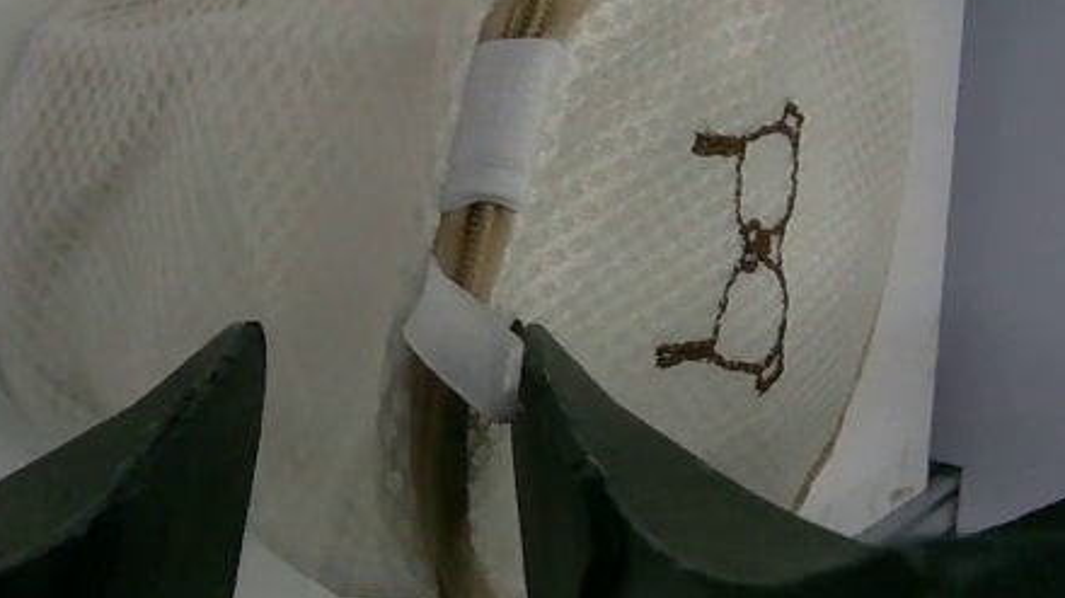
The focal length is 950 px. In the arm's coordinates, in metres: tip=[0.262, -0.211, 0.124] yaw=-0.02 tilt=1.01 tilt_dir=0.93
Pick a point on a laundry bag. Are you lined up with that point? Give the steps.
Laundry bag: pixel (577, 88)
Where the gripper would land if it went straight down: (87, 250)
Error right in the picture ≈ 0.009 m
Error up in the picture ≈ 0.038 m
Picture right, in the arm's axes = (cos(yaw), sin(yaw)) = (cos(-0.02), sin(-0.02)) = (1.000, -0.020)
Picture up, in the arm's axes = (-sin(yaw), cos(yaw)) = (0.020, 1.000)
Move = error right × picture right + error up × picture up = 0.009 × (1.000, -0.020) + 0.038 × (0.020, 1.000) = (0.010, 0.038) m
Target = tip + move = (0.262, -0.211) + (0.010, 0.038) = (0.272, -0.173) m
Length of the move = √(0.010² + 0.038²) = 0.039 m
Lined up (within 0.02 m)? 0.039 ≥ 0.02, so no
